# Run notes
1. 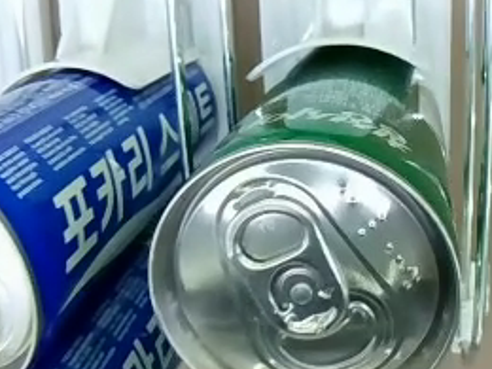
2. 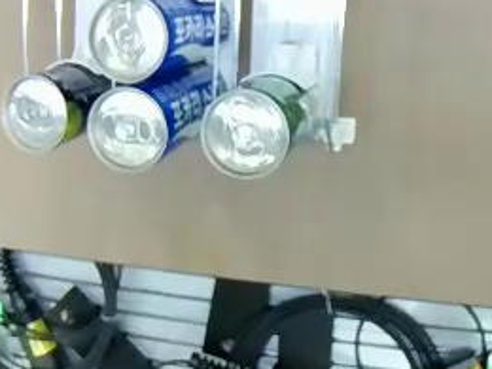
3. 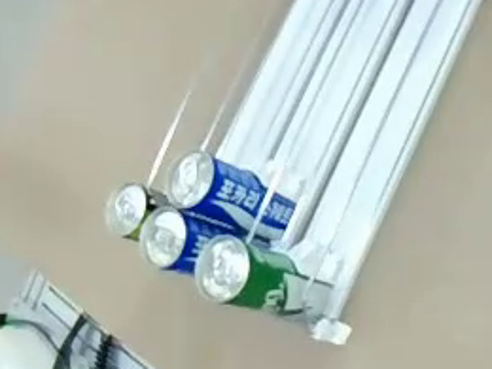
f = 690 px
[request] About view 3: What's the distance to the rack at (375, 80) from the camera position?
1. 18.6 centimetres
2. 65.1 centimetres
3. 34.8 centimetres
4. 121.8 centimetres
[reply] 2
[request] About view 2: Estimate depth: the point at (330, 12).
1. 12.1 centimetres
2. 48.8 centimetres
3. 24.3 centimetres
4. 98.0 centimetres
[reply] 2
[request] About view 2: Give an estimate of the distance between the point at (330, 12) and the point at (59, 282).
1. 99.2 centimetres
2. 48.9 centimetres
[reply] 2
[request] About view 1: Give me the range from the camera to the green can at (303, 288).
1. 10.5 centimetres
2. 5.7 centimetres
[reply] 1
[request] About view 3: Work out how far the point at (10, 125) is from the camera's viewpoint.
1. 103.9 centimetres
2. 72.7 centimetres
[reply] 1
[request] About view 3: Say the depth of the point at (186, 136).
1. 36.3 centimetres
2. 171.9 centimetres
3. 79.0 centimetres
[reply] 3
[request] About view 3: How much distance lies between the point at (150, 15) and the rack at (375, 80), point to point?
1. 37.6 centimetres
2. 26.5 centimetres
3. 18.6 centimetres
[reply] 1
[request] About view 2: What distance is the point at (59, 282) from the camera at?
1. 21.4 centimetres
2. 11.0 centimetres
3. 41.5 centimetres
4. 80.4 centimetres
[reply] 4
